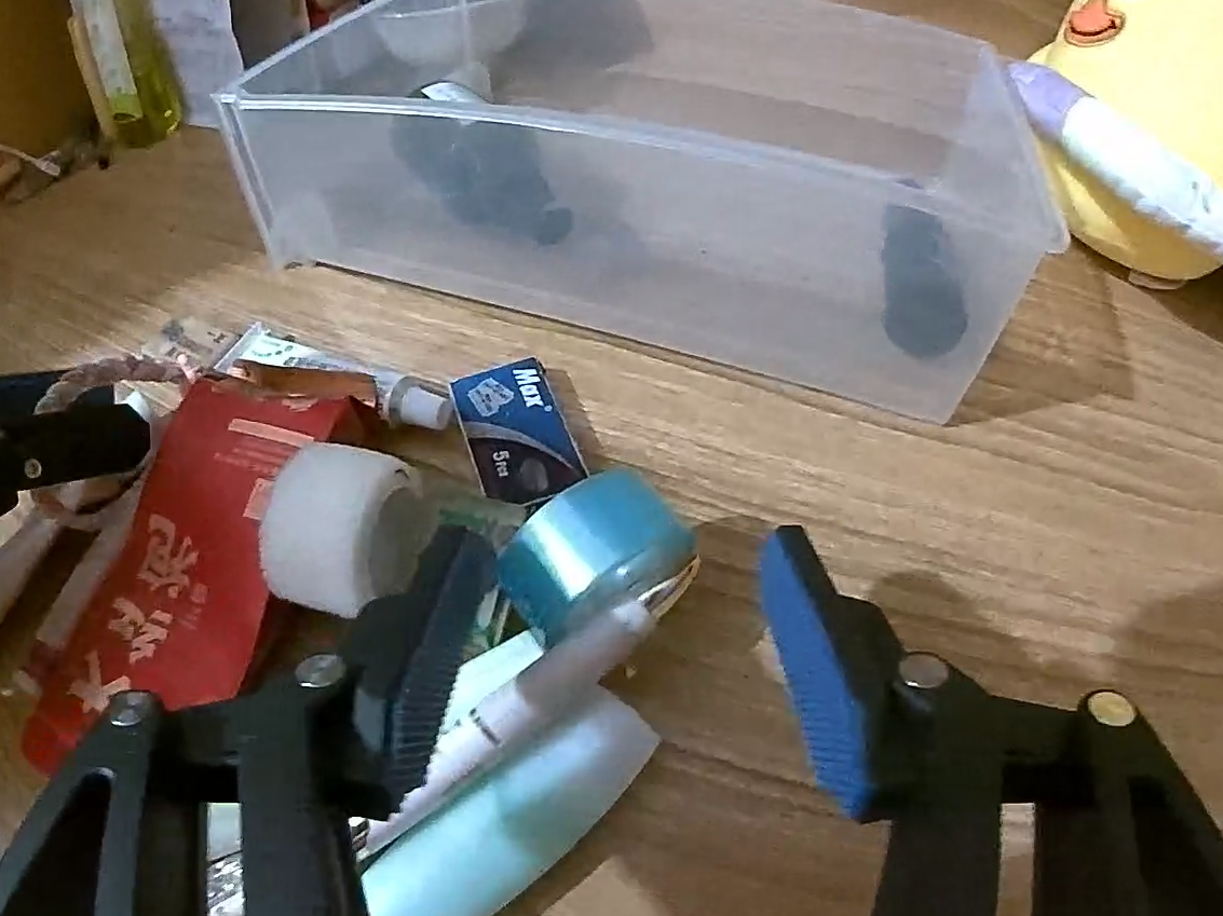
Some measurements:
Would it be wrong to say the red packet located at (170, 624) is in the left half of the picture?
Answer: no
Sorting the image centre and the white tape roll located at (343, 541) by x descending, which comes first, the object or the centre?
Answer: the centre
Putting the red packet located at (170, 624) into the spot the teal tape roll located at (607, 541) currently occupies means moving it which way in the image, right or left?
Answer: right
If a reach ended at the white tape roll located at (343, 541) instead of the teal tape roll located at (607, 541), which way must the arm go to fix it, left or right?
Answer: right
